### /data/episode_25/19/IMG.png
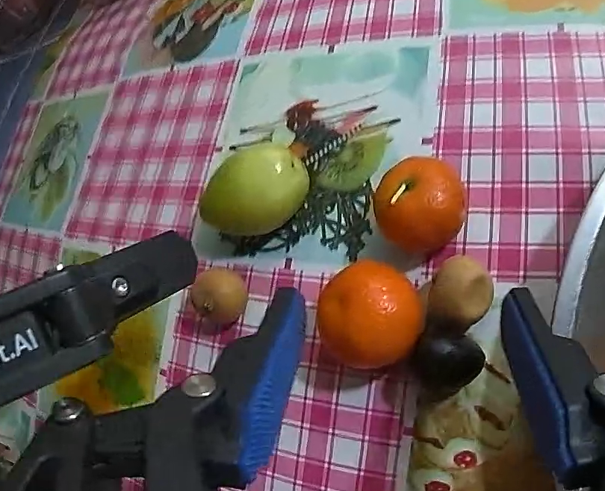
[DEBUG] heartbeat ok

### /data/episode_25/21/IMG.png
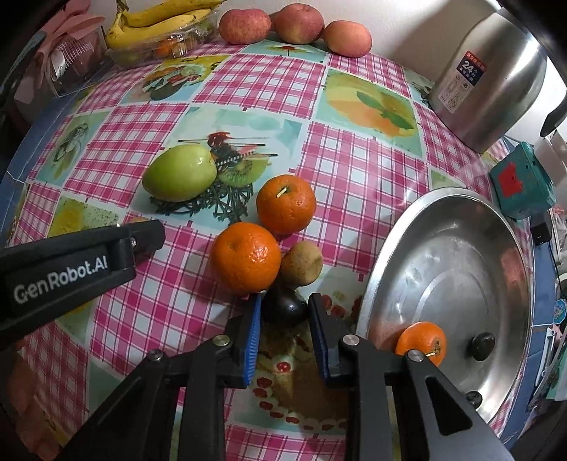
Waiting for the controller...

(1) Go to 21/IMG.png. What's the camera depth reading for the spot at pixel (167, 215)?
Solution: 14.4 centimeters.
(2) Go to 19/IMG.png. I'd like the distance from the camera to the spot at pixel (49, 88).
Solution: 38.6 centimeters.
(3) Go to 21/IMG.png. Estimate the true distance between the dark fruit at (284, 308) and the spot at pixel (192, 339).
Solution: 6.7 centimeters.
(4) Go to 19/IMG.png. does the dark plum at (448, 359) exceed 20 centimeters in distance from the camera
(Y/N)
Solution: N.
